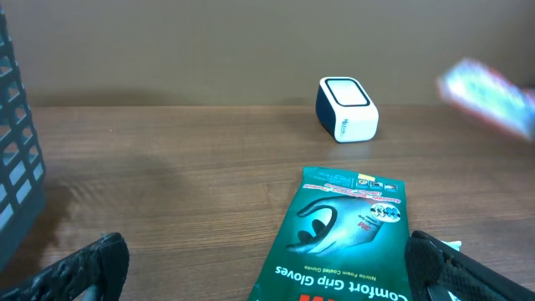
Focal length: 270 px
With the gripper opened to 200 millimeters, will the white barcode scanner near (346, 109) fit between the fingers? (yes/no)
Yes
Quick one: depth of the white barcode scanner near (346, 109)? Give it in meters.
Around 0.479 meters.
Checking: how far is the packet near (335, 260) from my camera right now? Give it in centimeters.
The camera is 25.8 centimeters from the packet near (335, 260).
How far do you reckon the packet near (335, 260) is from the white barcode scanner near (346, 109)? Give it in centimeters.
29.2 centimeters or so.
